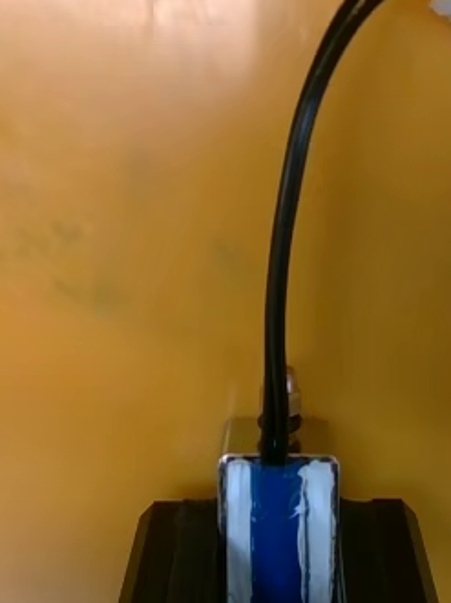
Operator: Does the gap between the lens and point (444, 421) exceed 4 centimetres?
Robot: yes
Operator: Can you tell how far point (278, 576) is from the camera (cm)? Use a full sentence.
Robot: The estimated depth of point (278, 576) from the camera is 9.7 centimetres.
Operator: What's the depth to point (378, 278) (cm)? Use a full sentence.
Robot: The distance from the camera to point (378, 278) is 10.2 centimetres.
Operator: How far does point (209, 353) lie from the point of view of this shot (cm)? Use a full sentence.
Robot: In this image, the depth of point (209, 353) is roughly 10.7 centimetres.
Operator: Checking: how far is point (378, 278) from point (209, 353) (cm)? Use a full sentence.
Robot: The distance separating point (378, 278) and point (209, 353) is roughly 2.7 centimetres.
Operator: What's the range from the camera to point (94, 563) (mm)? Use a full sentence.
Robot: In camera coordinates, point (94, 563) has a depth of 116 millimetres.
